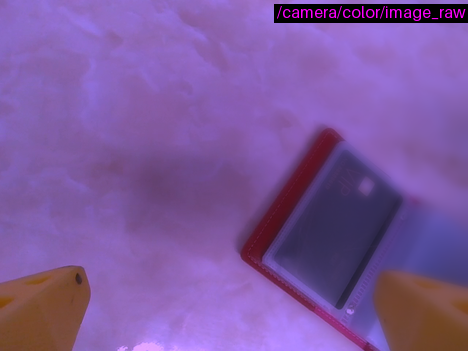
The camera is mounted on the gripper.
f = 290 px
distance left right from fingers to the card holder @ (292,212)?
3.8 centimeters right
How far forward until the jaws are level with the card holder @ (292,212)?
Approximately 8.2 centimeters
